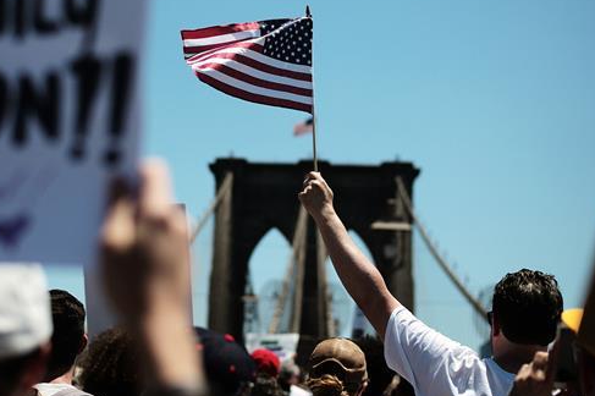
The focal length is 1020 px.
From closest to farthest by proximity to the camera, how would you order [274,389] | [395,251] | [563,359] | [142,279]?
[142,279] < [563,359] < [274,389] < [395,251]

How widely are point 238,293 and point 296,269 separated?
3044 mm

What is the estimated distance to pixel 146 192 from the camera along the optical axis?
120 cm

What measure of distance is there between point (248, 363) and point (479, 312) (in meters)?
28.4

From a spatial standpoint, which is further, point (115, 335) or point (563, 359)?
point (115, 335)

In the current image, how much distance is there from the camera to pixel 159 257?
44.7 inches

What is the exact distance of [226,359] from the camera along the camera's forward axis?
1872 millimetres

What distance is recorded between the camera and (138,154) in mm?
1334

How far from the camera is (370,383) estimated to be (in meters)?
4.49

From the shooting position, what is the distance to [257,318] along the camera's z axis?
50598 mm

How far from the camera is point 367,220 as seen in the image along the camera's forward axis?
46608 millimetres

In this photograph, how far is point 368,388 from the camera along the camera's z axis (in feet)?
14.7

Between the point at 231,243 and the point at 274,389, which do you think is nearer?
the point at 274,389

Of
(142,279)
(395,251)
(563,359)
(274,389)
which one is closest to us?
(142,279)

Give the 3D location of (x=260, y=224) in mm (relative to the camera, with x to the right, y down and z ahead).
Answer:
(-1742, 1240, 48242)

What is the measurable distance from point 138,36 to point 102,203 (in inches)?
9.3

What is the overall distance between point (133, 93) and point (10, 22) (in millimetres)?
226

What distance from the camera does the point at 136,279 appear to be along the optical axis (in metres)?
1.14

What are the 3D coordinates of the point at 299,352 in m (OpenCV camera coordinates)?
(0.05, 4.24, 28.25)

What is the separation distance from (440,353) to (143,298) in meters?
1.82

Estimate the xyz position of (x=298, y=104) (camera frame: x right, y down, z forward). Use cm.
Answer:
(1, -44, 474)

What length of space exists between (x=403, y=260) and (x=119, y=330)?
4176cm

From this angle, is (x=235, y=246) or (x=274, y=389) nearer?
(x=274, y=389)
